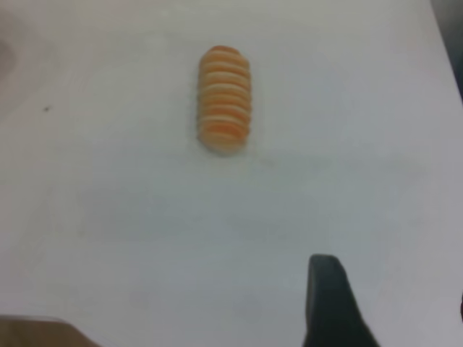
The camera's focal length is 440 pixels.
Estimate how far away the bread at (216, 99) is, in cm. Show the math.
Physical size ≈ 6.2 cm
Opposite edges: (197, 99), (251, 99)
Size in pixels = 251 - 197 = 54 px
Distance = focal length · physical size / size in pixels = 440 · 6.2 / 54 = 50.5 cm
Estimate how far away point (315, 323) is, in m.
0.09
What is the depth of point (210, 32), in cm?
60.3
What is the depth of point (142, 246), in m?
0.45
